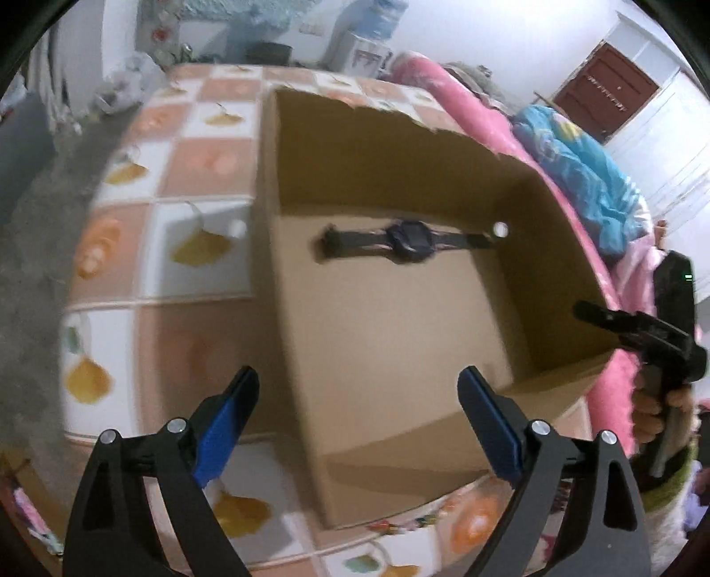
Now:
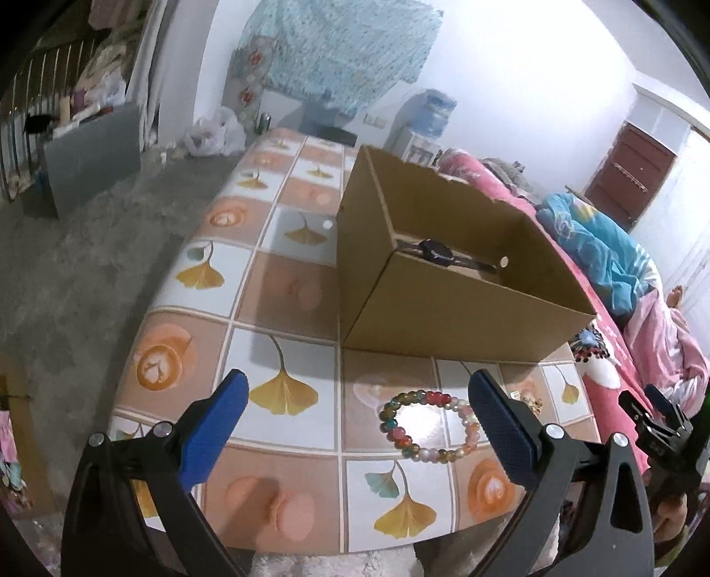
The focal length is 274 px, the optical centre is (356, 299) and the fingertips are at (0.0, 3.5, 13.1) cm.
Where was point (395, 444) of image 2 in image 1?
[369, 529]
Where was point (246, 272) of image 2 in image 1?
[133, 353]
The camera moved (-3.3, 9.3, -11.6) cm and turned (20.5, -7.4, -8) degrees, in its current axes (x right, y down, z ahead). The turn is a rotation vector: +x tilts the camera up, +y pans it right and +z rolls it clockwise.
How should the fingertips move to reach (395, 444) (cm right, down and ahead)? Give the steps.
In image 1: (369, 529)
Lens distortion: too large to triangulate
Estimated depth: about 19.4 cm
Right of the camera: about 3.1 cm
Down from the camera: about 11.6 cm
Offset = (right, down, depth) - fingertips = (3.1, 11.6, 19.4) - (0.0, 3.5, 13.1) = (3.1, 8.1, 6.3) cm
Between the fingers? no
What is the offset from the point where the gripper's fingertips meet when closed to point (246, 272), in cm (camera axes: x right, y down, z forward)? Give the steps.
In image 1: (133, 353)
Lens distortion: large, but it has little effect on this depth
Corrected for the turn = (133, 353) rotated by (-20.5, 7.4, 8) degrees = (153, 424)
Disparity in y = 424 - 272 = 152 px
Pixels from centre = 424 - 299 = 125 px
Depth = (focal length * move down - pixels from centre * move ahead) / disparity = (274 * 9.3 - 125 * (-11.6)) / 152 = (2548.2 - (-1450)) / 152 = 3998.2 / 152 = 26.3 cm
Right of the camera: about -11.2 cm
Down from the camera: about -2.7 cm
Offset = (right, down, depth) - fingertips = (-11.2, -2.7, 26.3) - (0.0, 3.5, 13.1) = (-11.2, -6.2, 13.2) cm
Between the fingers? no
